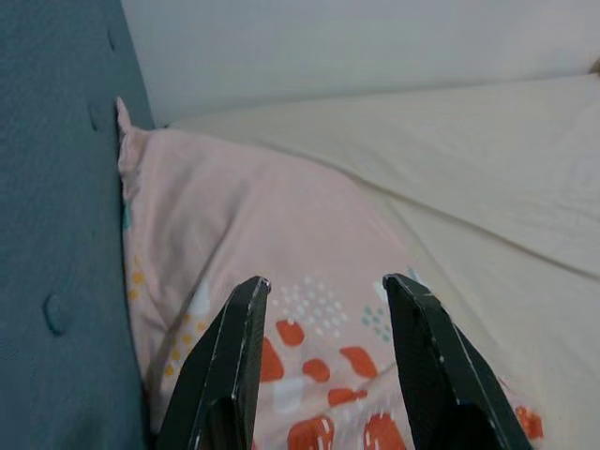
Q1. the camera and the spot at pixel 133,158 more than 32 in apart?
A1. No

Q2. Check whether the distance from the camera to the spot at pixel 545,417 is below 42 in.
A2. Yes

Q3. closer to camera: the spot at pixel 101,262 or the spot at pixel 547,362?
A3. spot at pixel 101,262

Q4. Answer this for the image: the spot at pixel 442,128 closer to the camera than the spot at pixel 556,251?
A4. No

